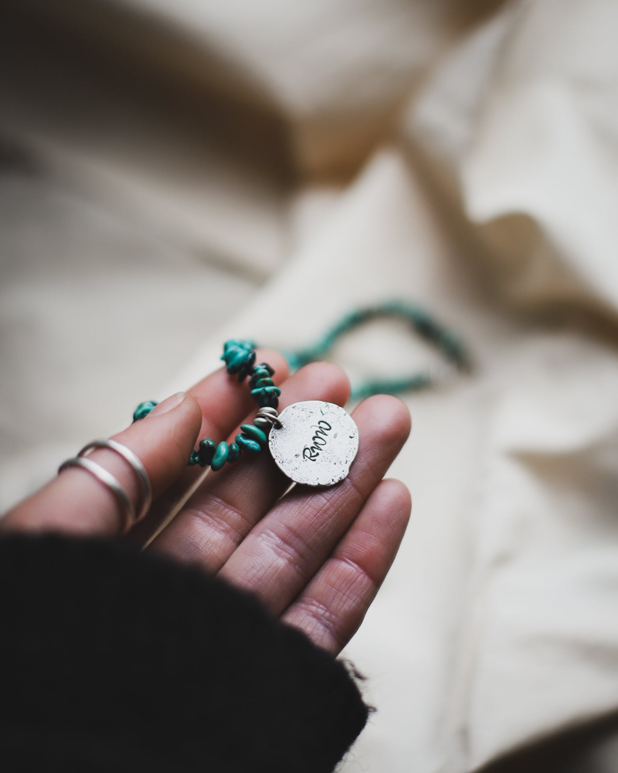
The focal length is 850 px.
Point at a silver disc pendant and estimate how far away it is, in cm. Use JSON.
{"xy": [314, 442], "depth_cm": 20.7}
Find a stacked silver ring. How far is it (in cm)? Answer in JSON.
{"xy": [113, 480], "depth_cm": 17.5}
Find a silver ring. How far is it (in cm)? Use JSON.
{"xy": [134, 465], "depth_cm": 17.7}
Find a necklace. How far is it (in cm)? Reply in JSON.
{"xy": [314, 421], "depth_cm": 21.3}
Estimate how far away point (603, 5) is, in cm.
25.8
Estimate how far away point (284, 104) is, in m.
0.30
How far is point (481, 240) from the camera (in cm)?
28.8
